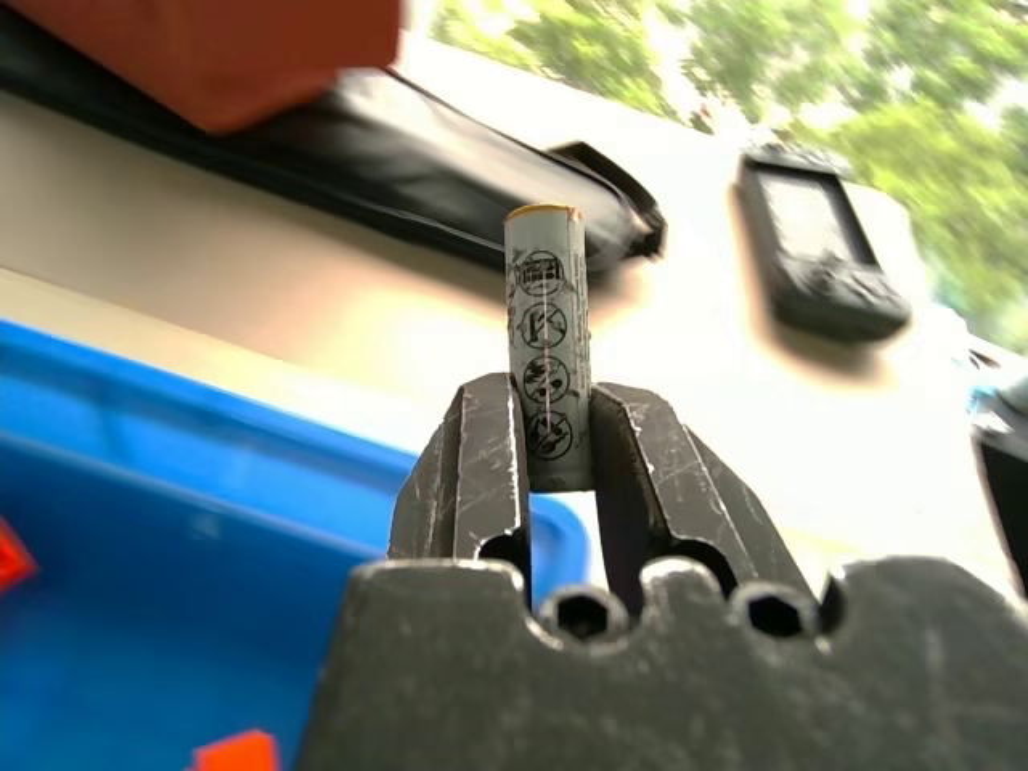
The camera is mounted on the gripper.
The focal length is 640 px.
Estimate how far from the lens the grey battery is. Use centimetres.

The camera is 10.0 cm from the grey battery.

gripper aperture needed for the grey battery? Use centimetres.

My estimate is 1.2 cm.

